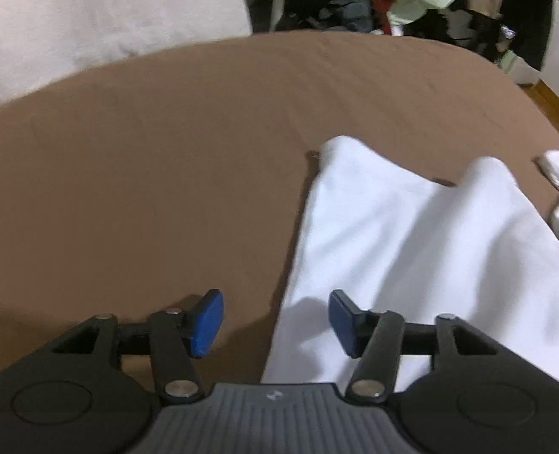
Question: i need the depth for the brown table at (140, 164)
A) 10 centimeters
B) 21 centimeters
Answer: B

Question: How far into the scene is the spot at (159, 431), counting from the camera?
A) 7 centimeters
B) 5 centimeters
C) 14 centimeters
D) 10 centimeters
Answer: B

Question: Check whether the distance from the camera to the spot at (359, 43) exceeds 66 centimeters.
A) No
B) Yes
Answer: A

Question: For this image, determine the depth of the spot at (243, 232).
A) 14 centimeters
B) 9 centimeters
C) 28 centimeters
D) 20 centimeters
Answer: D

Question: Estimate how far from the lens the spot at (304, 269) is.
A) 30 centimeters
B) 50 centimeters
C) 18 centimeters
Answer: C

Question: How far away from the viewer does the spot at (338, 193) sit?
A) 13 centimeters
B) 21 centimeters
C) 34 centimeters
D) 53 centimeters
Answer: B

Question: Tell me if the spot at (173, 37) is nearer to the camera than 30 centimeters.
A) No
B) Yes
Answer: A

